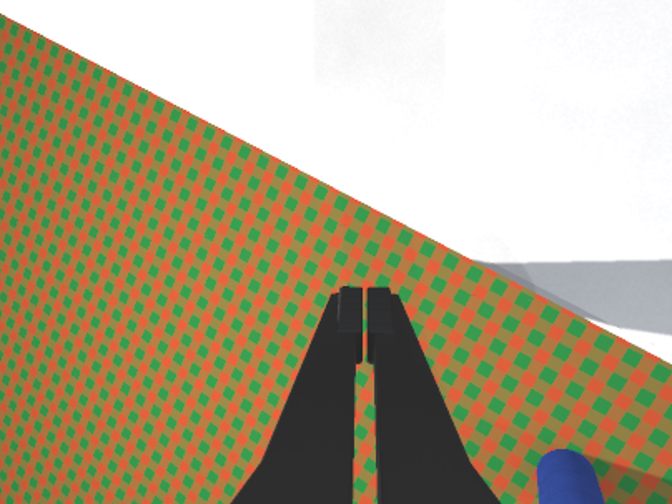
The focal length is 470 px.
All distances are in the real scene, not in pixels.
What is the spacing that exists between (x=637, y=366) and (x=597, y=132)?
743mm

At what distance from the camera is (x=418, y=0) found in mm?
121

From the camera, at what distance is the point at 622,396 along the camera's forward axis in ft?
2.326

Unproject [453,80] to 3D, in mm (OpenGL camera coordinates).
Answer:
(30, 45, -120)

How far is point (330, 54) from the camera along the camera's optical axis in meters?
0.131

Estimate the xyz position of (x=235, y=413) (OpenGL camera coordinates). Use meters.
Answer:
(-0.200, -0.322, -0.968)

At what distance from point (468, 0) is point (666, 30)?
4.6 centimetres

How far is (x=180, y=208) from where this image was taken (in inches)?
38.78

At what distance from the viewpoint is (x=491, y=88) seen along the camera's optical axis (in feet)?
0.381

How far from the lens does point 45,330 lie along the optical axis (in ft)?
3.745

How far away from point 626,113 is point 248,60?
103mm

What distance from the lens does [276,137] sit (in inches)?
5.47

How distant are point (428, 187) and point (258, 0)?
75 mm

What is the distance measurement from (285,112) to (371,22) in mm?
34

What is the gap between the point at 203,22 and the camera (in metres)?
0.145

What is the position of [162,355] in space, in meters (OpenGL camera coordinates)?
(-0.363, -0.216, -1.025)

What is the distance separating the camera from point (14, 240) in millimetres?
1160

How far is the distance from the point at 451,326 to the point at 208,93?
0.716m
